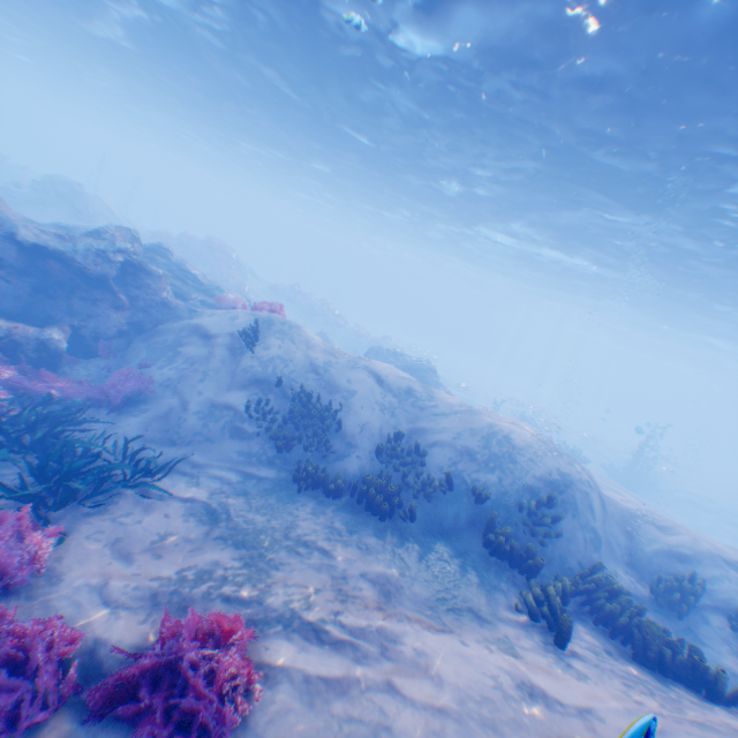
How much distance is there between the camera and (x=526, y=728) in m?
4.14

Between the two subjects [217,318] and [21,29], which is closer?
[217,318]

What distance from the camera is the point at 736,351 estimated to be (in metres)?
35.8

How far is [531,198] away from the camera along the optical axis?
19344 millimetres

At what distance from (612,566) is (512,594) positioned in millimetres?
3653

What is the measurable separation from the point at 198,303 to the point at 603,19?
552 inches

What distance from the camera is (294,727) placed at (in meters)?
3.64

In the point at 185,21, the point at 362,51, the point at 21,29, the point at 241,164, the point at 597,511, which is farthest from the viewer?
the point at 241,164

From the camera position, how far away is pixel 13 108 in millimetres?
79938

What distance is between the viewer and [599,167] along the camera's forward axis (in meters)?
14.0

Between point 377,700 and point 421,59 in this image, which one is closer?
point 377,700

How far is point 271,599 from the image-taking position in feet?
17.5

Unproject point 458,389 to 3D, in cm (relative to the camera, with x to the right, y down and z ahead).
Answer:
(845, 191, 3491)

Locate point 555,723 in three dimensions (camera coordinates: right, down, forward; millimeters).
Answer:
(2173, 4137, 4305)

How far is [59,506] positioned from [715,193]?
66.5 feet

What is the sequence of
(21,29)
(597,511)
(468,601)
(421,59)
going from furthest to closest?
(21,29)
(421,59)
(597,511)
(468,601)

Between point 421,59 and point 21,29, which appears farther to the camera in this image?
point 21,29

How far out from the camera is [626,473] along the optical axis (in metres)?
28.6

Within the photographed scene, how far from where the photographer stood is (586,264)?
88.7 feet

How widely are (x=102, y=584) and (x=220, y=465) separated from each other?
3.98 m

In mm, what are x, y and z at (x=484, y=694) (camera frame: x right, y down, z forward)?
(1410, 3962, 4488)

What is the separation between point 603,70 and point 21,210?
104ft

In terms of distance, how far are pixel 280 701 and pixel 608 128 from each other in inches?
629
